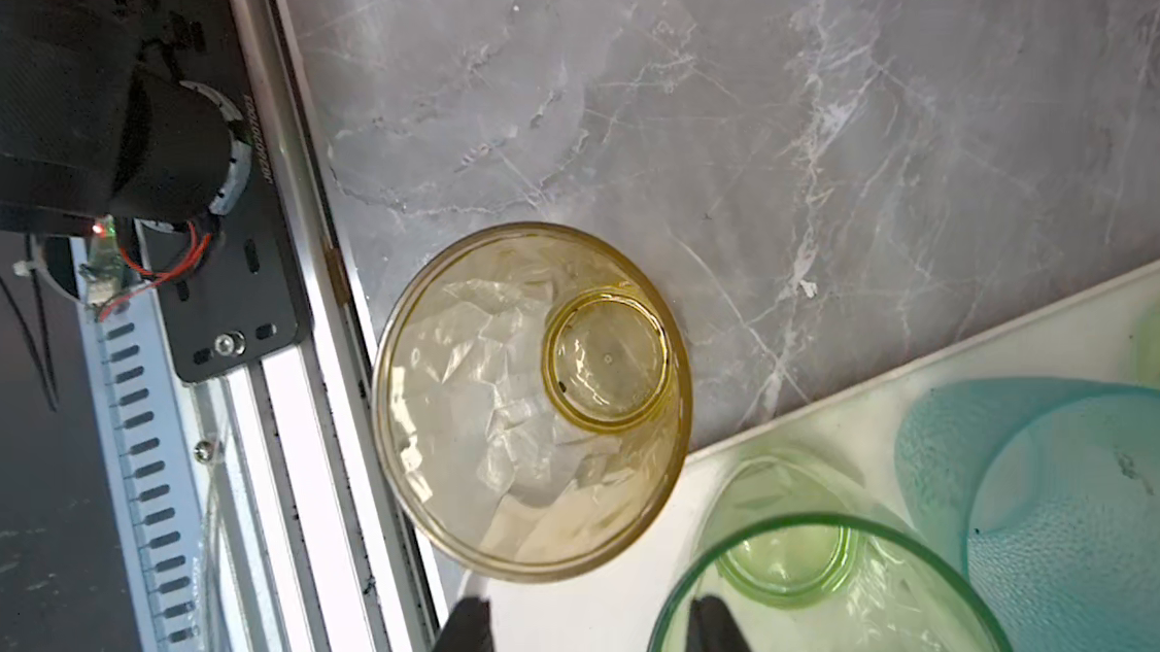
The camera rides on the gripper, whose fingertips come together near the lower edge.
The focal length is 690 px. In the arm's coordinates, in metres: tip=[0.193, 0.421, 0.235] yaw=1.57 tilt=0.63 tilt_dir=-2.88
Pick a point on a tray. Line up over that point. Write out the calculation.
Tray: at (572, 631)
Where the gripper would land: (649, 503)
Offset right in the picture ≈ -0.050 m
Offset up in the picture ≈ -0.082 m
Picture right, in the arm's axes = (cos(yaw), sin(yaw)) = (cos(1.57), sin(1.57)) = (0.001, 1.000)
Picture up, in the arm's axes = (-sin(yaw), cos(yaw)) = (-1.000, 0.001)
Move = offset right × picture right + offset up × picture up = -0.050 × (0.001, 1.000) + (-0.082) × (-1.000, 0.001) = (0.082, -0.050) m
New position = tip + move = (0.193, 0.421) + (0.082, -0.050) = (0.275, 0.371) m
Length of the move = √(0.082² + (-0.050)²) = 0.096 m
Lined up before moving (within 0.02 m)? 0.096 ≥ 0.02, so no
